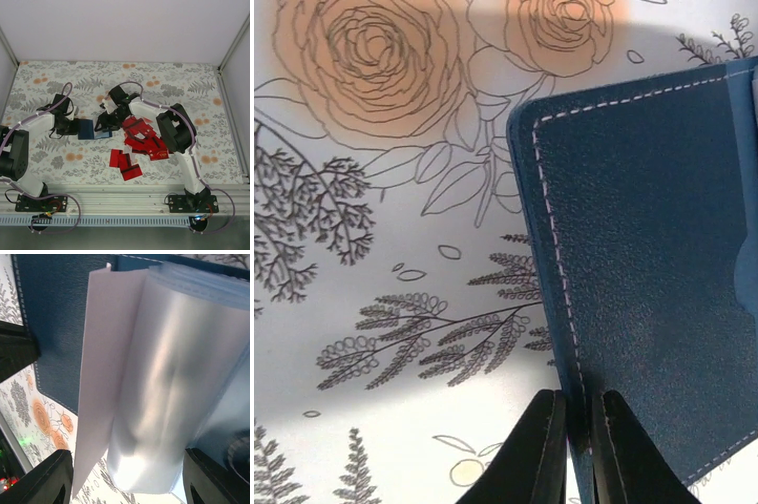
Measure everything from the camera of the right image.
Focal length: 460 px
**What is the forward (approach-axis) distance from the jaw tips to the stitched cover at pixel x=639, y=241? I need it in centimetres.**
about 2.4 cm

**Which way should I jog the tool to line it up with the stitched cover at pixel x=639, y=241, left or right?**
right

